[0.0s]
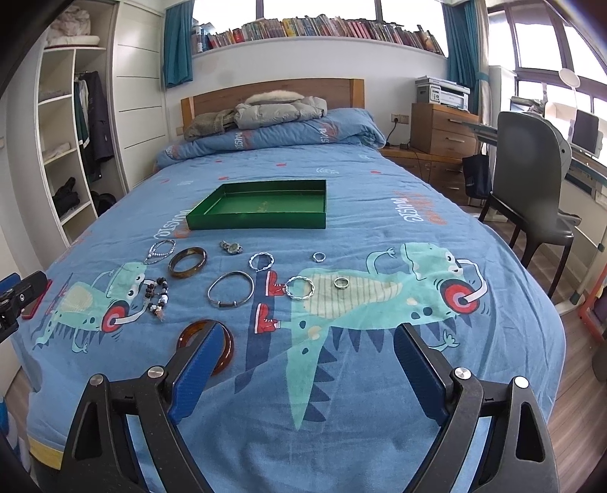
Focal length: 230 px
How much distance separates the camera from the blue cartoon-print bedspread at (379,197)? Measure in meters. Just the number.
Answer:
0.575
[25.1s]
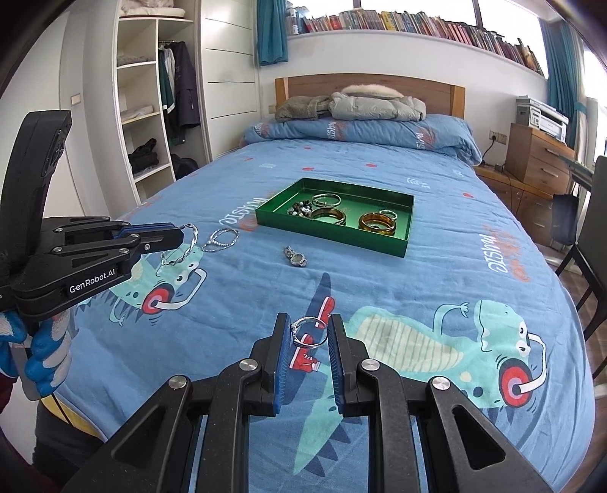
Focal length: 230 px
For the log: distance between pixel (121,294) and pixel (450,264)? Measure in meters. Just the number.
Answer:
0.608
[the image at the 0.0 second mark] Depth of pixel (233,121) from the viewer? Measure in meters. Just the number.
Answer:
1.298
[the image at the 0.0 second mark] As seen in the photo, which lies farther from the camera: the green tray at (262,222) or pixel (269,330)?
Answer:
green tray at (262,222)
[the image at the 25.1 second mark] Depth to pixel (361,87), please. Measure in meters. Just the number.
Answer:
1.226
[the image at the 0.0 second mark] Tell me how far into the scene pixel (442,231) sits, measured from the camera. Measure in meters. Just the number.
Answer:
0.428
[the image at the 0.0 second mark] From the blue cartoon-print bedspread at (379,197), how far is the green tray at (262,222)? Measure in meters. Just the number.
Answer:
0.316
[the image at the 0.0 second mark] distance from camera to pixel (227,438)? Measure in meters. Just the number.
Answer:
0.171
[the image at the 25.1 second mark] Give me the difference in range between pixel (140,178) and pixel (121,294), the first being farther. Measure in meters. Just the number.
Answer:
0.731
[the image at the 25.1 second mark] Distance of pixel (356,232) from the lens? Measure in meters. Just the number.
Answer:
0.389
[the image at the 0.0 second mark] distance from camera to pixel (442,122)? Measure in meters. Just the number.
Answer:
1.357
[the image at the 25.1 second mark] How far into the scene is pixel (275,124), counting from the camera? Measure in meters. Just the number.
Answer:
1.388
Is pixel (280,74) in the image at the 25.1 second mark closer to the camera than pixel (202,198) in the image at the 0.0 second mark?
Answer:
No.
